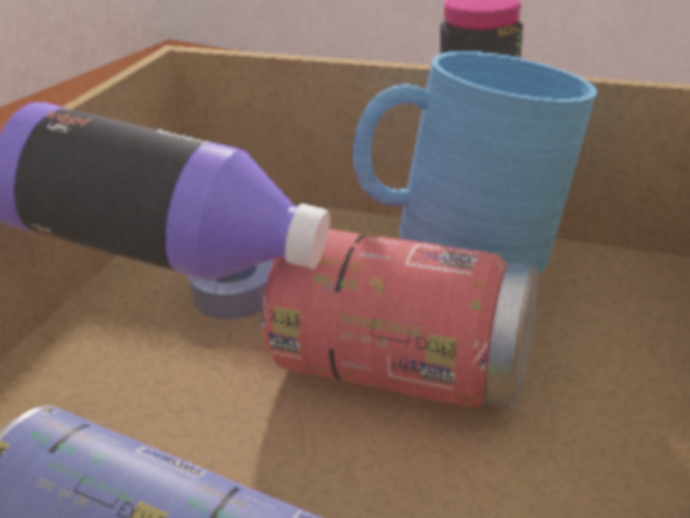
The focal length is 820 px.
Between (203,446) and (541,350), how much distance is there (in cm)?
19.8

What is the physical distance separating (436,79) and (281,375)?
0.186m

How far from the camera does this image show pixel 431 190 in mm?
460

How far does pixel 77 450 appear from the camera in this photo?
245 mm

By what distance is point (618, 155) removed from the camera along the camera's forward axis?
1.761 ft

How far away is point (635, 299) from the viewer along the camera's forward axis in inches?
20.40

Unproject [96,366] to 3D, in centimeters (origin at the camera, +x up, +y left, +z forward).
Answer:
(-6.2, 14.5, 48.2)

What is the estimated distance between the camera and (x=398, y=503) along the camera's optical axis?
1.273 ft

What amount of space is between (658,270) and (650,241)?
0.025 m

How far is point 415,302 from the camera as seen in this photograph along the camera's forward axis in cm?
40.3

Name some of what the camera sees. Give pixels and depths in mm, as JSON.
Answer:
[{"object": "bottle", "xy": [146, 195], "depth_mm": 395}, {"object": "jar", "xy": [406, 320], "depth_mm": 403}]

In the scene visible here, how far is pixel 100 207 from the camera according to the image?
1.317 ft

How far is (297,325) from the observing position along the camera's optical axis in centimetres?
42.1

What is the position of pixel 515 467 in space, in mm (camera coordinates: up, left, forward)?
(-100, -82, 404)
